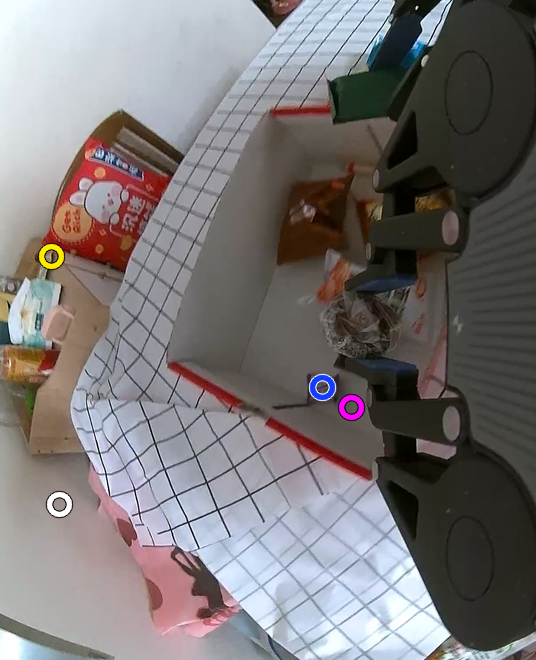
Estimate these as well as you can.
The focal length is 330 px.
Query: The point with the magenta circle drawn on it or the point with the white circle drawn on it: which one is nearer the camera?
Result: The point with the magenta circle drawn on it.
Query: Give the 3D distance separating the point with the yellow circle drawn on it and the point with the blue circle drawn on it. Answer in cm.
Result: Roughly 80.3 cm.
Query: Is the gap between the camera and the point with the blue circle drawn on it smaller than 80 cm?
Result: Yep.
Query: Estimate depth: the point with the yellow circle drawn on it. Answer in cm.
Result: Roughly 73.8 cm.
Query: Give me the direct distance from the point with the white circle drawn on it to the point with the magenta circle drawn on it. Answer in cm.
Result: Roughly 53.9 cm.
